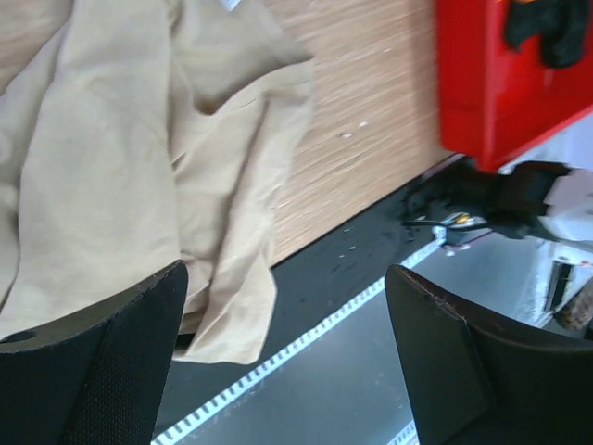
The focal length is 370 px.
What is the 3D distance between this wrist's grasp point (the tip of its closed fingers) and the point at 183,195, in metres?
0.196

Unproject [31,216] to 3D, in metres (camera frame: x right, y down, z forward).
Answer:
(-0.186, -0.006, 0.251)

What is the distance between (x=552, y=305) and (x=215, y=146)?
916 millimetres

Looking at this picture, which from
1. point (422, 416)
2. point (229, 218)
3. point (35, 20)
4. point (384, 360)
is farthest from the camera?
point (384, 360)

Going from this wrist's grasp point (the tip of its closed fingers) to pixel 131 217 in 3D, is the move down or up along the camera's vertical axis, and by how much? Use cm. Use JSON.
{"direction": "up", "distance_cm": 2.4}

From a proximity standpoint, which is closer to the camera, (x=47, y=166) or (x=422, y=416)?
(x=422, y=416)

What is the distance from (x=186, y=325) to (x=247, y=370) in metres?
0.109

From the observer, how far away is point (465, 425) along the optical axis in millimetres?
84

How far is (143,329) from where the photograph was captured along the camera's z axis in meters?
0.103

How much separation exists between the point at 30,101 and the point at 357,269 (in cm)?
36.3

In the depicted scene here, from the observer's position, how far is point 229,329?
34.0 centimetres

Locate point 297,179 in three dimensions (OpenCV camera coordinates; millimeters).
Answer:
(0, -46, 374)

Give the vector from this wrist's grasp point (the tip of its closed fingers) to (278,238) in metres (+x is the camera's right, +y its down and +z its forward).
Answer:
(-0.017, -0.003, 0.235)

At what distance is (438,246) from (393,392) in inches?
10.07

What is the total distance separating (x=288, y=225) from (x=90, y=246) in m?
0.185

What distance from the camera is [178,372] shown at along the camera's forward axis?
36.5 cm

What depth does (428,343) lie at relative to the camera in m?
0.105

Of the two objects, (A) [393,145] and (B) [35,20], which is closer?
(B) [35,20]

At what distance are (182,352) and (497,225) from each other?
37.6 cm

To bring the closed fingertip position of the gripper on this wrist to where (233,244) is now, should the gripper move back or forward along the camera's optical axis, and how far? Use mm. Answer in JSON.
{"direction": "forward", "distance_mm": 191}

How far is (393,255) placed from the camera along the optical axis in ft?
1.610

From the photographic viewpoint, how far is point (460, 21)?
0.376 m

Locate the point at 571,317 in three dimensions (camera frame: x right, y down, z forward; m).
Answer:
(0.782, 0.265, 1.027)

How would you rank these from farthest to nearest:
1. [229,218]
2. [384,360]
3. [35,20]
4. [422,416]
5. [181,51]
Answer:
[384,360], [229,218], [181,51], [35,20], [422,416]

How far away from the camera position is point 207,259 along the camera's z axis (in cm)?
34.6

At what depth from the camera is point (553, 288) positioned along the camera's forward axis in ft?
2.743

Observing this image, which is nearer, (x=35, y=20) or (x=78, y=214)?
(x=35, y=20)
